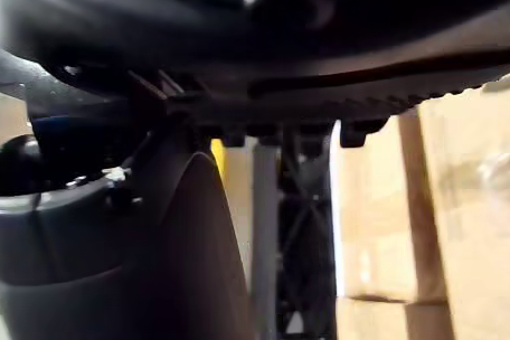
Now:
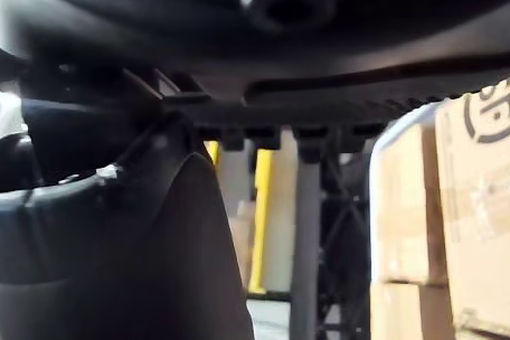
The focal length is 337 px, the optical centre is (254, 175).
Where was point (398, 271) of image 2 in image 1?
[373, 283]
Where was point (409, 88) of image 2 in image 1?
on the gripper
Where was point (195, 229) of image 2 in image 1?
on the gripper
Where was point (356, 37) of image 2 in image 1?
on the gripper
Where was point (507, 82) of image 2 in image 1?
out of view
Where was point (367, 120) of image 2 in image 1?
on the gripper
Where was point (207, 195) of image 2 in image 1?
on the gripper
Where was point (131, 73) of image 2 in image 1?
on the gripper
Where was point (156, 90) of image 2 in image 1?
on the gripper
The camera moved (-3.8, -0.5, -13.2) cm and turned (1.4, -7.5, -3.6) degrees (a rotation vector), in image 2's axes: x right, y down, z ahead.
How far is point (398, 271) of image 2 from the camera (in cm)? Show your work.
Same point in image 1: (373, 283)
Lens distortion: small
Without the rotation = (373, 283) rotated by (-1.4, 7.5, 3.6) degrees = (419, 308)
Disparity in y = 308 - 271 = 37 px
Pixels from centre = 308 - 175 = 133 px
Depth = (focal length * move down - pixels from centre * move ahead) / disparity = (337 * (-0.5) - 133 * (-13.2)) / 37 = (-168.5 - (-1755.6)) / 37 = 1587.1 / 37 = 42.9 cm
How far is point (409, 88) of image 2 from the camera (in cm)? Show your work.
Same point in image 1: it moves with the camera, so can't triangulate
Depth: about 6.6 cm
